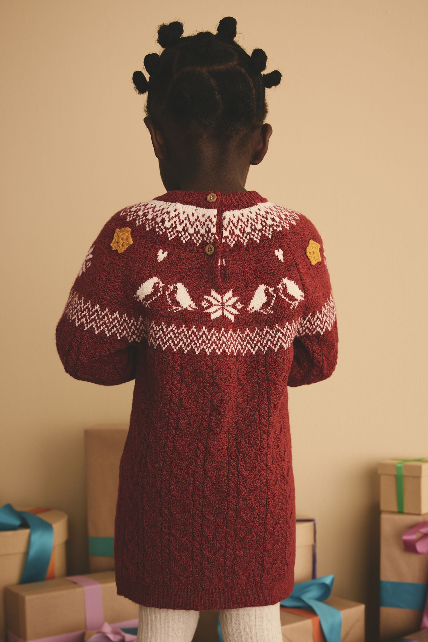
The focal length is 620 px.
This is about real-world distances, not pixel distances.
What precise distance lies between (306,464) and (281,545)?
93 cm

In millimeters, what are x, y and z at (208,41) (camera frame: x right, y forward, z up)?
(-7, 792, 356)

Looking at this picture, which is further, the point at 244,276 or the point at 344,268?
the point at 344,268

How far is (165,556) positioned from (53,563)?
2.65 feet

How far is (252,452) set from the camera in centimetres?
77

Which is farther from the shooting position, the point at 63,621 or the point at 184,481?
the point at 63,621

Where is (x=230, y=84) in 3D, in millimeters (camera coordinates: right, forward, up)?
(20, 782, 298)

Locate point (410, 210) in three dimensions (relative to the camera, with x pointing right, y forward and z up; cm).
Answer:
(55, 174, 31)

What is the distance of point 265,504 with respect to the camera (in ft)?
2.57

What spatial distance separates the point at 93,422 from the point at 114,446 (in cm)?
20

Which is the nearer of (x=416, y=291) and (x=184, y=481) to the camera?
(x=184, y=481)

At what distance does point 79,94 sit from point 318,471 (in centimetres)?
119

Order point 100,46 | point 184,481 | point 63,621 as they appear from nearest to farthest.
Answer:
1. point 184,481
2. point 63,621
3. point 100,46

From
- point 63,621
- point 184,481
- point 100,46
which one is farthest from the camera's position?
point 100,46

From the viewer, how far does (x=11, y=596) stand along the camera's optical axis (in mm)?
1337

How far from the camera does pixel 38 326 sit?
1630 millimetres

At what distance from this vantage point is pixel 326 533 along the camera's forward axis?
67.8 inches

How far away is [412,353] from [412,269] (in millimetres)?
235

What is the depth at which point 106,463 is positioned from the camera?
4.84ft

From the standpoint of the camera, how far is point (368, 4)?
1.72 metres

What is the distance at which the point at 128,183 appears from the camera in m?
1.63

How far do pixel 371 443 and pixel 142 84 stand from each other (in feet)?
4.01

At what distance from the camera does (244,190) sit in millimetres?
820
